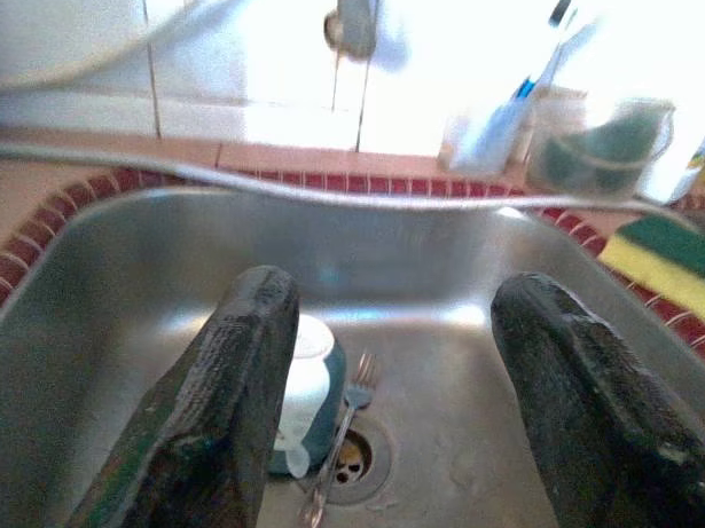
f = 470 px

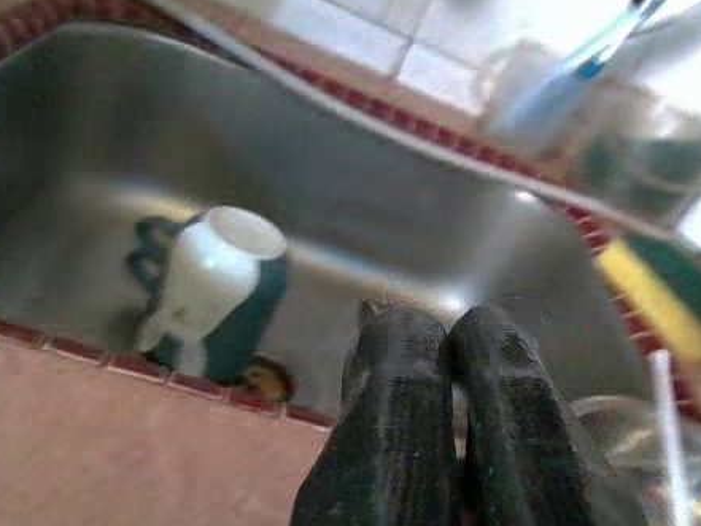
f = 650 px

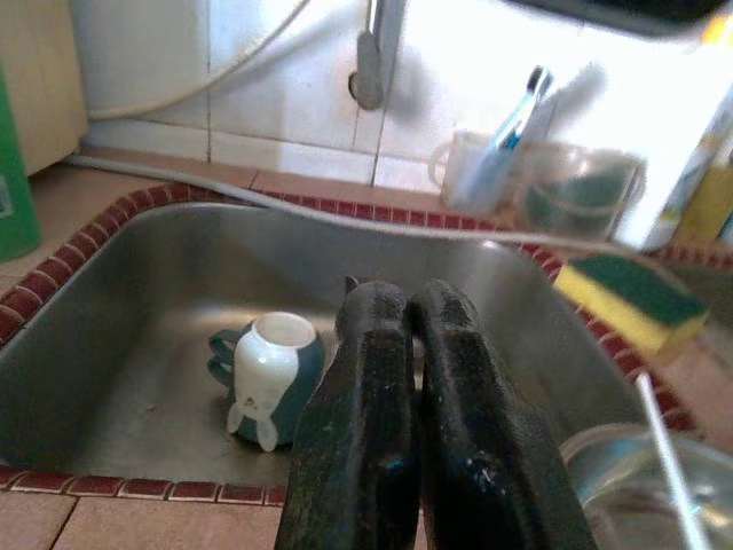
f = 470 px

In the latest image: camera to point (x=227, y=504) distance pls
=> Approximately 187 millimetres
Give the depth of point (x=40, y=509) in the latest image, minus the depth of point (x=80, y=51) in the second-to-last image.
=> -244 millimetres
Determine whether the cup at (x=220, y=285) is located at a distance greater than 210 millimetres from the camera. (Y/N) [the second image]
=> Y
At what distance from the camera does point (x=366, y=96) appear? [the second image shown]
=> Approximately 505 millimetres
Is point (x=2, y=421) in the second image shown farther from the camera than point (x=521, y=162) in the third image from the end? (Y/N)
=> N
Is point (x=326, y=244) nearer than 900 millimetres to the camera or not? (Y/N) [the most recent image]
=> Y
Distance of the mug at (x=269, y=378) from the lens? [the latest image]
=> Approximately 374 millimetres
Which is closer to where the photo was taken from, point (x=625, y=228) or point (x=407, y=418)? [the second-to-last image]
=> Point (x=407, y=418)
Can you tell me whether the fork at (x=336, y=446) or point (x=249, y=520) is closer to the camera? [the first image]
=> Point (x=249, y=520)
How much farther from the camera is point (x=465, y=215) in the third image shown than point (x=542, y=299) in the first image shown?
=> 420 millimetres
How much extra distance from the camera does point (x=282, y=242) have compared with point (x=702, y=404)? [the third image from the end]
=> Approximately 132 millimetres
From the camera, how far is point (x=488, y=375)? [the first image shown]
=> Approximately 438 millimetres
